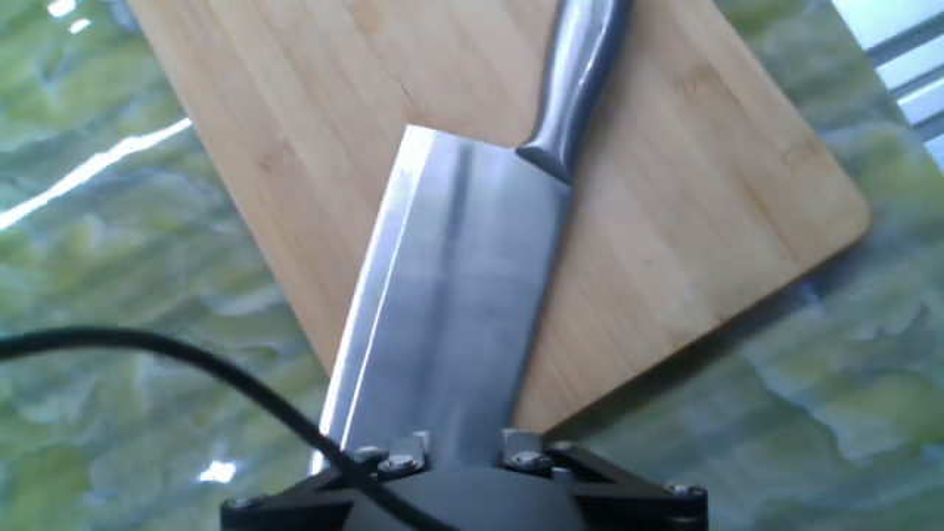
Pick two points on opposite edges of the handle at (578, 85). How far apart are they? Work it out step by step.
True size ≈ 2.7 cm
Edge pixels: (543, 75), (601, 92)
Size in the image = √((601 − 543)² + (92 − 75)²) = 60 px
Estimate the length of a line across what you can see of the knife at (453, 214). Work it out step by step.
True size ≈ 8.2 cm
Edge pixels: (385, 194), (555, 244)
Size in the image = √((555 − 385)² + (244 − 194)²) = 177 px
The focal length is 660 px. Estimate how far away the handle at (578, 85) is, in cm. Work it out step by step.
Distance from the camera = focal length × true size / size in the image = 660 × 2.7 / 60 = 29.7 cm
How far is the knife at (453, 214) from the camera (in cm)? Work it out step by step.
Distance from the camera = focal length × true size / size in the image = 660 × 8.2 / 177 = 30.6 cm
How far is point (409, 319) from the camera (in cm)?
29.6
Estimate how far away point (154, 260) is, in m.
0.343
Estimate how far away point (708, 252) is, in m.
0.284
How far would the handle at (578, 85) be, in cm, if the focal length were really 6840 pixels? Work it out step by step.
Distance from the camera = focal length × true size / size in the image = 6840 × 2.7 / 60 = 307.8 cm
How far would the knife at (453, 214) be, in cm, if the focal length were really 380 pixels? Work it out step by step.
Distance from the camera = focal length × true size / size in the image = 380 × 8.2 / 177 = 17.6 cm
